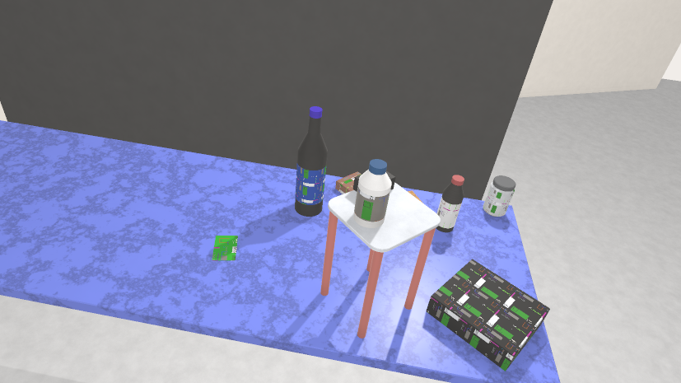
What depth would a depth sensor at the camera report for the bottle @ (311, 168)?
112.6 centimeters.

Roughly how far is the jar @ (499, 196) from the bottle @ (311, 168) in the actual scene?
53.4 centimeters.

How far away from the viewer does the jar @ (499, 196) sit?
125.7 centimeters.

Looking at this photo, would you say the spot at (312, 118) is nearer to the camera than the spot at (420, 105)?
Yes.

